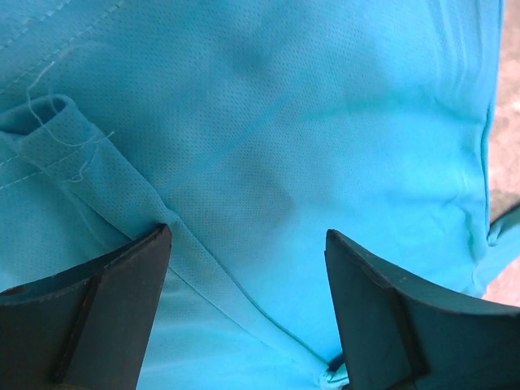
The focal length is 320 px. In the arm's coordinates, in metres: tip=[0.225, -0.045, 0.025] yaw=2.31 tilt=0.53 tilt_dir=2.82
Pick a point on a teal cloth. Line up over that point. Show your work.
Teal cloth: pixel (255, 126)
Spot straight below the gripper: (231, 212)
Error right in the picture ≈ 0.014 m
Error up in the picture ≈ 0.044 m
Picture right, in the arm's axes = (cos(yaw), sin(yaw)) = (cos(2.31), sin(2.31)) = (-0.674, 0.739)
Picture up, in the arm's axes = (-sin(yaw), cos(yaw)) = (-0.739, -0.674)
Move = error right · picture right + error up · picture up = 0.014 · (-0.674, 0.739) + 0.044 · (-0.739, -0.674) = (-0.042, -0.019) m
New position = tip + move = (0.225, -0.045) + (-0.042, -0.019) = (0.183, -0.064) m
Length of the move = √((-0.042)² + (-0.019)²) = 0.046 m
Lined up before the move (within 0.02 m)? 0.046 ≥ 0.02, so no
